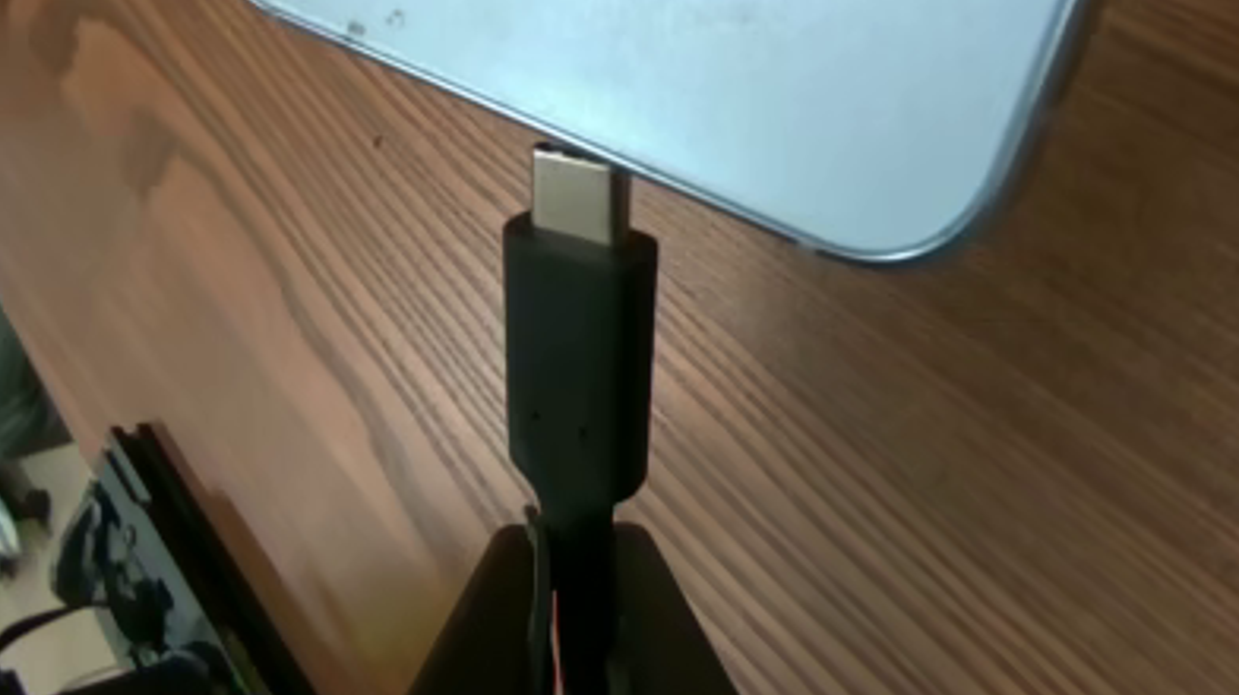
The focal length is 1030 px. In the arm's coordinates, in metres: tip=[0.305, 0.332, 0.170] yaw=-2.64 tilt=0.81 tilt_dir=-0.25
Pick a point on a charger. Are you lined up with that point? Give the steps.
Charger: pixel (583, 374)
Where the gripper would land if lowered vertically: (1053, 405)
Offset right in the image ≈ 0.006 m (measured in the arm's xy plane; from this camera angle, the point appears left of the landing spot)
Offset up in the image ≈ 0.019 m
Image right, in the arm's axes = (cos(yaw), sin(yaw)) = (cos(-2.64), sin(-2.64)) = (-0.877, -0.481)
Image up, in the arm's axes = (-sin(yaw), cos(yaw)) = (0.481, -0.877)
Move = offset right × image right + offset up × image up = 0.006 × (-0.877, -0.481) + 0.019 × (0.481, -0.877) = (0.004, -0.020) m
New position = tip + move = (0.305, 0.332) + (0.004, -0.020) = (0.309, 0.312) m
Length of the move = √(0.004² + (-0.020)²) = 0.02040 m
Lined up (within 0.02 m)? 0.02040 ≥ 0.02, so no
